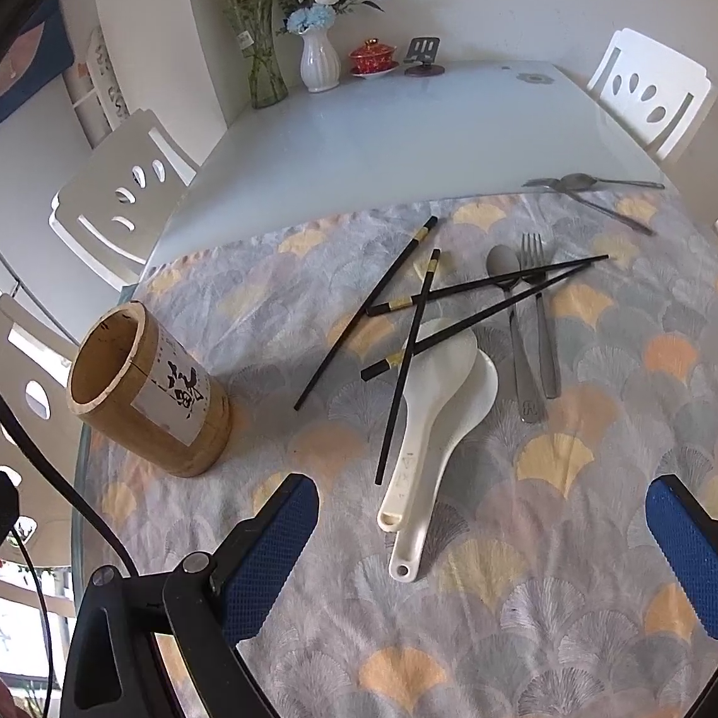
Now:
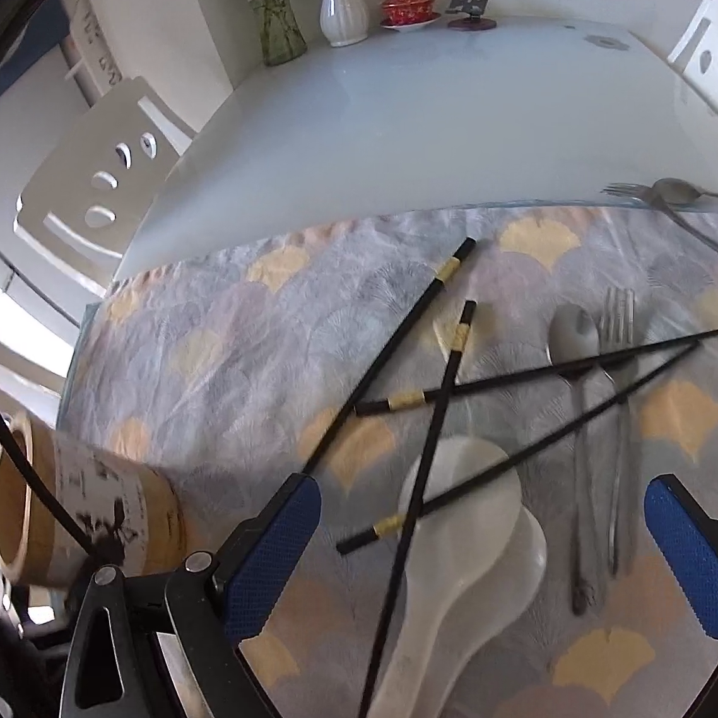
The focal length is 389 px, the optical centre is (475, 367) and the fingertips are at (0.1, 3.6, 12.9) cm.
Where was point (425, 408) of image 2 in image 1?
[412, 307]
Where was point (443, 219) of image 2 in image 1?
[415, 208]
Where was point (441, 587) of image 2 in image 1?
[429, 401]
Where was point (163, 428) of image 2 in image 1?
[214, 350]
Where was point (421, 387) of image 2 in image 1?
[409, 295]
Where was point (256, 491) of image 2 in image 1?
[295, 373]
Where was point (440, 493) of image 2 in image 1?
[426, 337]
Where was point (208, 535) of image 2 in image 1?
[254, 412]
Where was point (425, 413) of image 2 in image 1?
[412, 310]
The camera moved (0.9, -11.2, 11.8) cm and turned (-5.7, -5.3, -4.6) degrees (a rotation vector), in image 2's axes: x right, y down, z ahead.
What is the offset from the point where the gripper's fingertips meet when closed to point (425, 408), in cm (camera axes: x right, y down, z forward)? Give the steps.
In image 1: (412, 307)
Lens distortion: small
Without the rotation = (412, 307) rotated by (5.7, 5.3, 4.6) degrees = (454, 264)
Disparity in y = 264 − 408 = -144 px
Pixels from centre = 264 − 367 = -103 px
Depth = (focal length × move down − pixels from centre × move ahead) ÷ disparity = (389 × (-11.2) − (-103) × 11.8) ÷ (-144) = (-4356.8 − (-1215.4)) ÷ (-144) = -3141.4 ÷ (-144) = 21.8 cm
Right of the camera = (x − centre x) × depth ÷ focal length = (425 − 475) × 21.8 ÷ 389 = -2.8 cm
Down from the camera = (y − centre y) × depth ÷ focal length = (408 − 367) × 21.8 ÷ 389 = 2.3 cm
From the fingertips = (right, down, depth) − fingertips = (-2.8, 2.3, 21.8) − (0.1, 3.6, 12.9) = (-2.9, -1.3, 8.9) cm
Between the fingers? no
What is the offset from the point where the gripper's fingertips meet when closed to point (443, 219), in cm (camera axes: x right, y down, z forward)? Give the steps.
In image 1: (415, 208)
Lens distortion: too large to triangulate
Depth ≈ 27.4 cm
Right of the camera ≈ -2.4 cm
Down from the camera ≈ -11.0 cm
From the fingertips = (right, down, depth) − fingertips = (-2.4, -11.0, 27.4) − (0.1, 3.6, 12.9) = (-2.5, -14.6, 14.5) cm
Between the fingers? no
